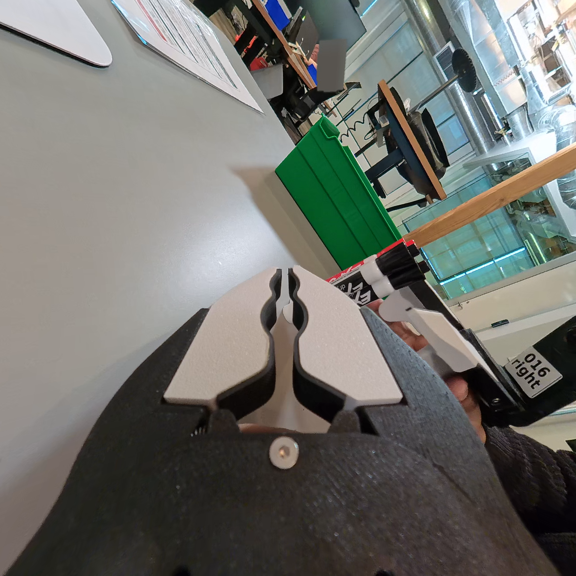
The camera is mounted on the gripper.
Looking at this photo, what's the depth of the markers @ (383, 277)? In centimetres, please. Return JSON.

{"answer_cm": 18.3}

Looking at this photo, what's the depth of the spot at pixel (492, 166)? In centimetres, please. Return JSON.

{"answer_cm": 477.0}

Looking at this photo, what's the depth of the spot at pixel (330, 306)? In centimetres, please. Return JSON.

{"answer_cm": 9.7}

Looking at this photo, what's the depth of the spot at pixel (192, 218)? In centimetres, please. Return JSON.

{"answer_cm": 18.7}

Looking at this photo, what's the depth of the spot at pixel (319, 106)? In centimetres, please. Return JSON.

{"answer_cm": 386.7}

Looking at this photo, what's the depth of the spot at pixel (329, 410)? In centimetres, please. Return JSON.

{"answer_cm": 7.0}

